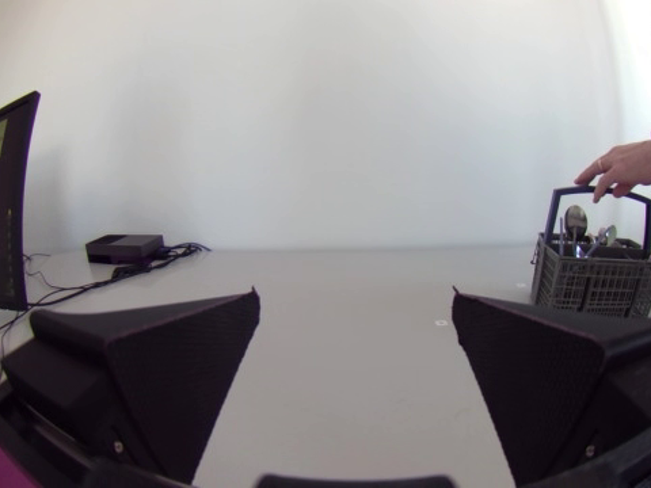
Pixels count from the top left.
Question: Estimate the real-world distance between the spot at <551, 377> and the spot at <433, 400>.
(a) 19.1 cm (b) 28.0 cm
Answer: (b) 28.0 cm

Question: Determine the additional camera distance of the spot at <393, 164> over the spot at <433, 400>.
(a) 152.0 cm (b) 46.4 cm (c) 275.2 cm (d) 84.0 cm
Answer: (b) 46.4 cm

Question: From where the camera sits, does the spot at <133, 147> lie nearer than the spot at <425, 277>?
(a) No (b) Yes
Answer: (a) No

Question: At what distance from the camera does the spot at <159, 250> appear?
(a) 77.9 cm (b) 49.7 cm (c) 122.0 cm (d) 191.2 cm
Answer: (a) 77.9 cm

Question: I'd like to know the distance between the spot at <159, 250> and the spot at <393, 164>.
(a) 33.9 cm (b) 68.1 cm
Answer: (b) 68.1 cm

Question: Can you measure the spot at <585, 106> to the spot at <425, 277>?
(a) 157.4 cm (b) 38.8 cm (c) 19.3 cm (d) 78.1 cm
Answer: (d) 78.1 cm

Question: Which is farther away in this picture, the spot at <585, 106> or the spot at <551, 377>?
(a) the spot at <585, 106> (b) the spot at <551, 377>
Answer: (a) the spot at <585, 106>

